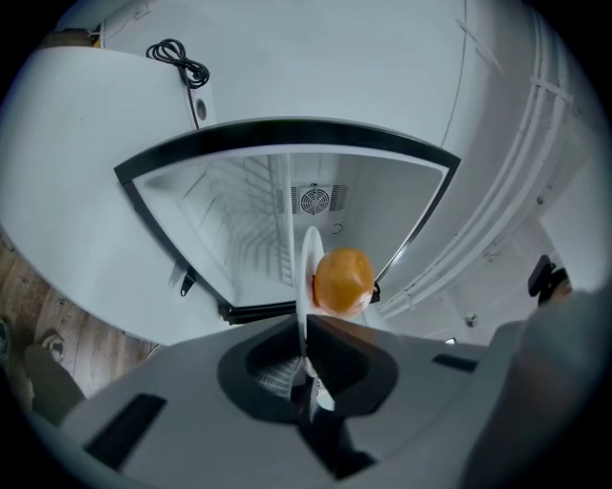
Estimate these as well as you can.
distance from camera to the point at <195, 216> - 9 inches
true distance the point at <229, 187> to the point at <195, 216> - 5 inches
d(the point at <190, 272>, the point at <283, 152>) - 10 inches
